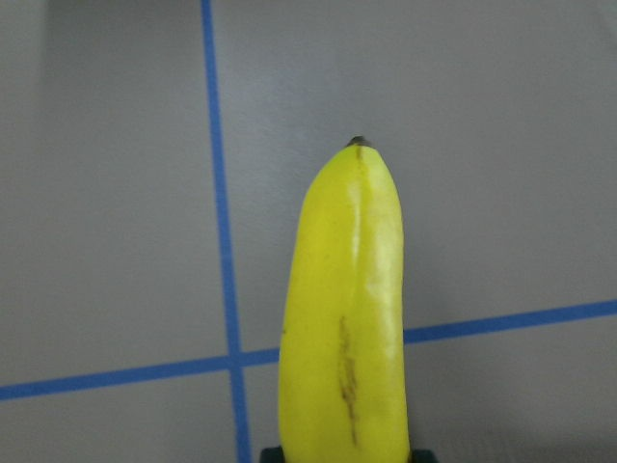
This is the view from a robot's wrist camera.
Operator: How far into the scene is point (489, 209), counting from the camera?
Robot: 0.351 metres
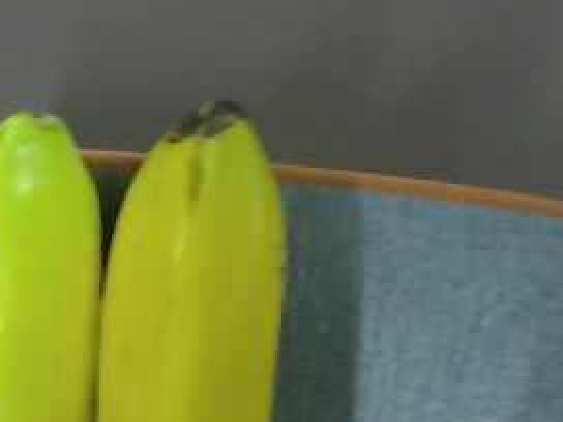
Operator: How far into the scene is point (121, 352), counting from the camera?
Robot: 0.200 metres
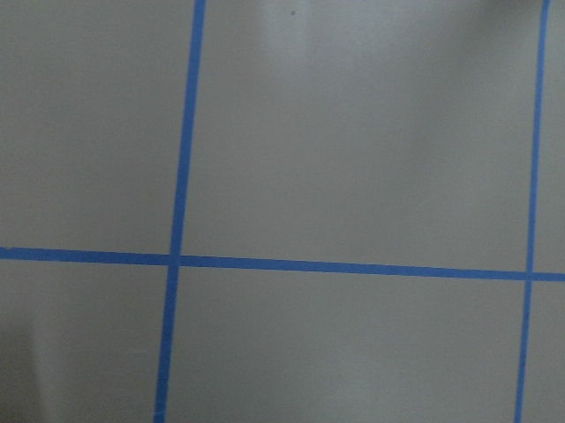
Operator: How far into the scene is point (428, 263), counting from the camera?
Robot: 0.477 metres
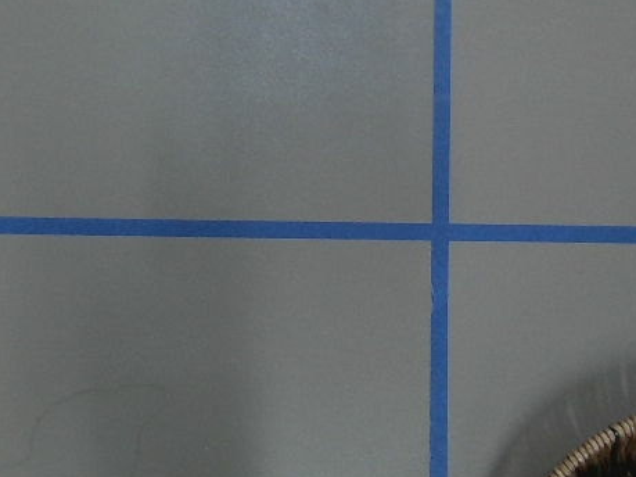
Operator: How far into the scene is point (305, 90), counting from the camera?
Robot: 0.377 metres
